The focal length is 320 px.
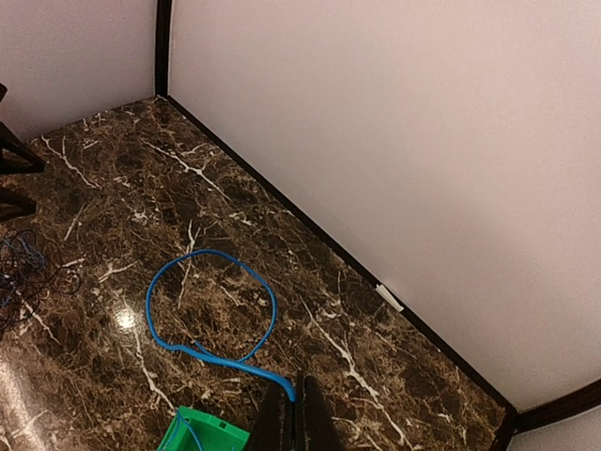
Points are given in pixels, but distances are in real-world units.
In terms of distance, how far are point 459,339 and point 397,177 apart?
305 millimetres

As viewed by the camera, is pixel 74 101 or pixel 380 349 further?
pixel 74 101

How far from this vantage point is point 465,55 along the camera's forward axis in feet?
1.015

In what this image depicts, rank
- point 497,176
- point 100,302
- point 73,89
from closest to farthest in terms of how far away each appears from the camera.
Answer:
point 497,176
point 100,302
point 73,89

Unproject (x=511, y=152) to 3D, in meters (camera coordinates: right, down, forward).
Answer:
(0.266, -0.089, 0.321)

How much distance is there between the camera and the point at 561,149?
0.273 meters

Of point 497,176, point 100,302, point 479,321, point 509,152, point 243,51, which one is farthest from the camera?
point 243,51

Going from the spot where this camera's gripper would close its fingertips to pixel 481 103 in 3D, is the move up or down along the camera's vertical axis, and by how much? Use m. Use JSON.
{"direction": "up", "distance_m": 0.199}

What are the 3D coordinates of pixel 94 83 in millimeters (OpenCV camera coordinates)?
(-519, -376, 681)

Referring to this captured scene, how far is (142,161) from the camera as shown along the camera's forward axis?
615 millimetres

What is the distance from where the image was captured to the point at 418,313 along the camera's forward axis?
53.4cm

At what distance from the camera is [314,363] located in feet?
1.407

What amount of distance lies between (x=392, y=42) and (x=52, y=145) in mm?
728

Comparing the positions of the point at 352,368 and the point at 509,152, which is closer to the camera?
the point at 509,152

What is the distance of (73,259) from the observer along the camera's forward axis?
436 millimetres

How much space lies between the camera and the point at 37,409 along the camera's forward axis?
27.9 cm

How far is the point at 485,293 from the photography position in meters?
0.420

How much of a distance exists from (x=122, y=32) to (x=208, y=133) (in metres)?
0.367

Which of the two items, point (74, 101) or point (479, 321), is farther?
point (74, 101)

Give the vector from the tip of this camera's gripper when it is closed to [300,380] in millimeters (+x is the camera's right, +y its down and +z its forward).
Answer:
(11, 159, 314)

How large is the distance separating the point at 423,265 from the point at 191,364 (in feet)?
1.248

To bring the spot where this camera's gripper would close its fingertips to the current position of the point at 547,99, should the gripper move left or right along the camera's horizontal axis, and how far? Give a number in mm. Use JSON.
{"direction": "right", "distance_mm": 286}

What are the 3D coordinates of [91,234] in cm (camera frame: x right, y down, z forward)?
(-34.0, 1.4, 47.6)

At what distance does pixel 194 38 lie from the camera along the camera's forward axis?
2.118 ft

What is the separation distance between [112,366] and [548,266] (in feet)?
1.954

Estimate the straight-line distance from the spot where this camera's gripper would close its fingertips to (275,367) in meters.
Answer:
0.350

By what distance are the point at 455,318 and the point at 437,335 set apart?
0.199ft
